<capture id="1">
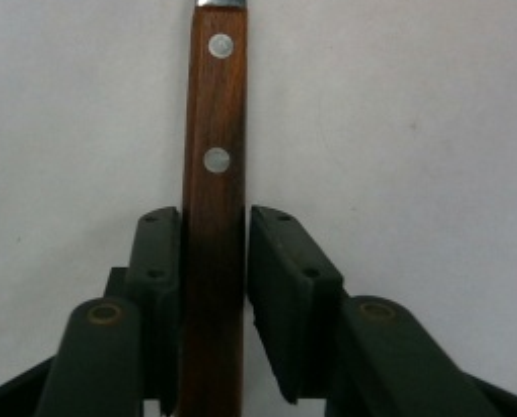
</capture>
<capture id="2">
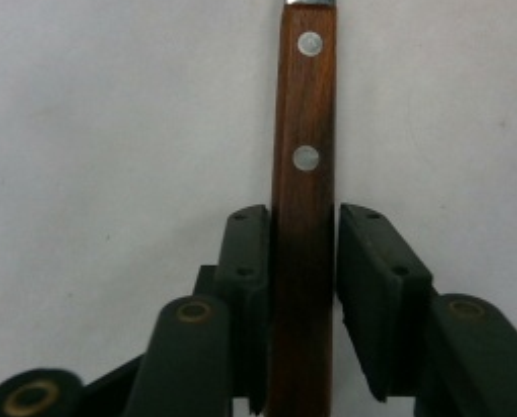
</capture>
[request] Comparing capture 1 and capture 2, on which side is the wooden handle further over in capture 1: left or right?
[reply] Left
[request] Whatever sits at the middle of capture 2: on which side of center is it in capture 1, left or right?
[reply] Left
